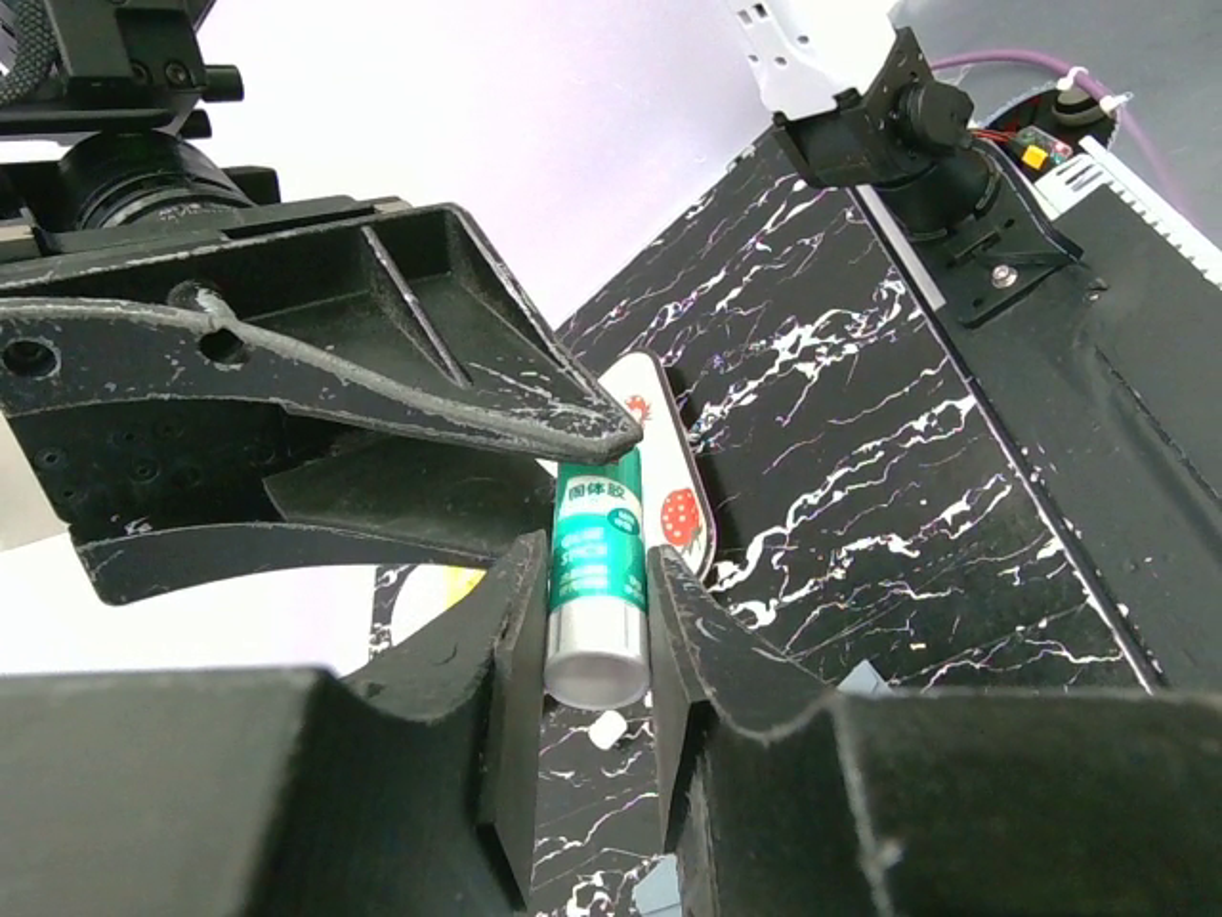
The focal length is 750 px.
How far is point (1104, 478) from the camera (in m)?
0.38
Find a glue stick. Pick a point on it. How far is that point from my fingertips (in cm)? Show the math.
Where the fingertips would meet: pixel (604, 562), depth ≈ 14.9 cm
Glue stick: pixel (596, 669), depth ≈ 11.9 cm
Ahead = object depth - fingertip depth = 11.9 - 14.9 = -3.0 cm
Right of the fingertips ≈ -0.1 cm
Down from the fingertips ≈ 1.3 cm
Total distance = sqrt(ahead^2 + right^2 + down^2) = sqrt((-3.0)^2 + (-0.1)^2 + 1.3^2) = 3.3 cm
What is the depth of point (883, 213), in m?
0.56
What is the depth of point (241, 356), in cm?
14.5
